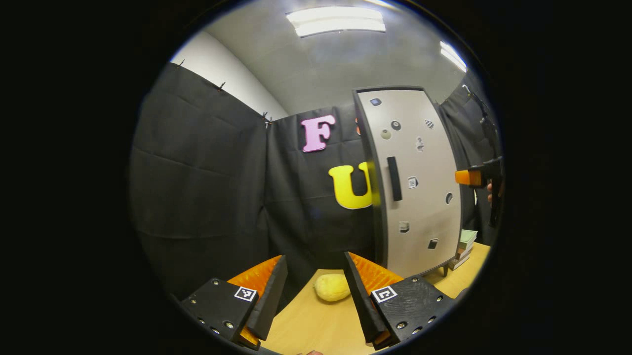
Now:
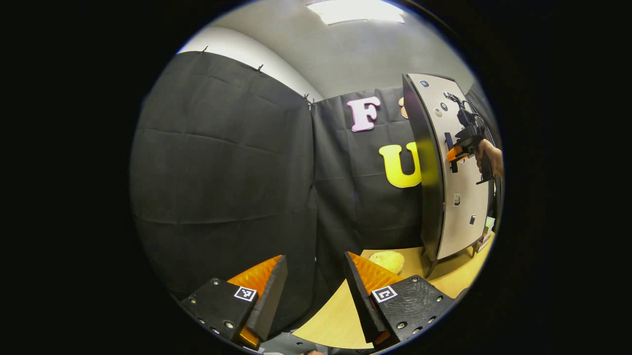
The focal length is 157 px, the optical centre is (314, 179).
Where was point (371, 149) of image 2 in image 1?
[321, 170]
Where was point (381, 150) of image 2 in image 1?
[331, 171]
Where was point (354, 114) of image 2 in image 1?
[307, 134]
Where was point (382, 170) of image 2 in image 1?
[331, 192]
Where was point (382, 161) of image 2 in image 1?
[331, 183]
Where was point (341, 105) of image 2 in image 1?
[296, 124]
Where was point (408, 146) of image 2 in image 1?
[360, 166]
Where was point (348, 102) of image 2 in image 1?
[303, 122]
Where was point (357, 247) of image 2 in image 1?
[311, 266]
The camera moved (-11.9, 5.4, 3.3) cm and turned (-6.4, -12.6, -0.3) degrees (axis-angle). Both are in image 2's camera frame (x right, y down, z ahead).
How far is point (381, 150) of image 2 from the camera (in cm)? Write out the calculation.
Match in image 1: (331, 171)
Lens distortion: too large to triangulate
Estimated depth ≈ 103.6 cm
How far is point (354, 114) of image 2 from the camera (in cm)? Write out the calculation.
Match in image 1: (307, 134)
Lens distortion: too large to triangulate
Estimated depth ≈ 123.0 cm
